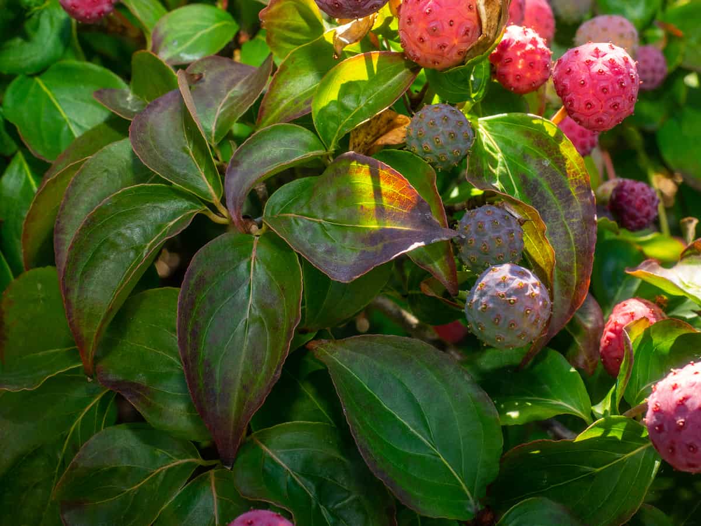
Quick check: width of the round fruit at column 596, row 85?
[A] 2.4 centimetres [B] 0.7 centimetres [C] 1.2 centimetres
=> [A]
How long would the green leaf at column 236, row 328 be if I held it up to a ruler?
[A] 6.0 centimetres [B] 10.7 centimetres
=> [A]
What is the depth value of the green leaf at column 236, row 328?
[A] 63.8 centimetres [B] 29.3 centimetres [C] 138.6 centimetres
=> [B]
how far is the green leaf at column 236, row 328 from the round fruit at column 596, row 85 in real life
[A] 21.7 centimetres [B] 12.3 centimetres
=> [B]
